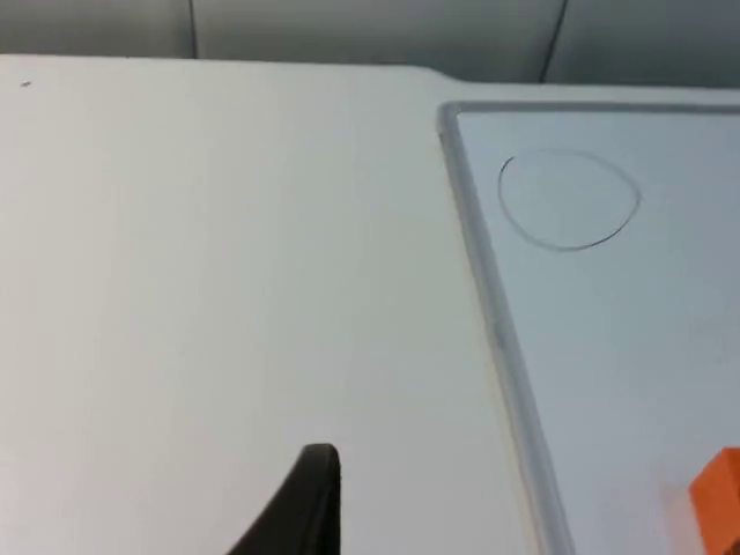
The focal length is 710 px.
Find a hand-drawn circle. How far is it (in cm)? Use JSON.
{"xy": [567, 199], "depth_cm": 62.7}
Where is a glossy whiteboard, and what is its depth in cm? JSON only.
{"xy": [599, 211], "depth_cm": 62.0}
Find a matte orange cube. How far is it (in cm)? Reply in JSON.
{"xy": [715, 488], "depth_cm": 41.5}
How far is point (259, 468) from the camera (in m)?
0.436
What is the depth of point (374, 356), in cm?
50.1
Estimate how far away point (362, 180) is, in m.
0.633
